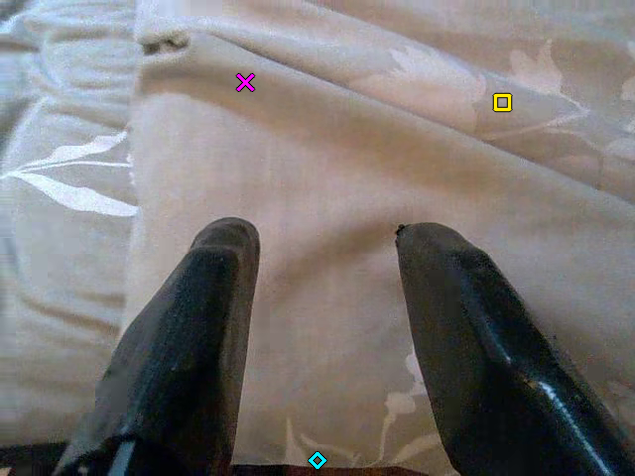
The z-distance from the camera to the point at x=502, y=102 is 16.4 cm.
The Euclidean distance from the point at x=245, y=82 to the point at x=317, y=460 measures 15.5 cm.
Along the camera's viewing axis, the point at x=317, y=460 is 15.3 cm out.
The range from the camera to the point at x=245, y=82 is 16.5 cm.
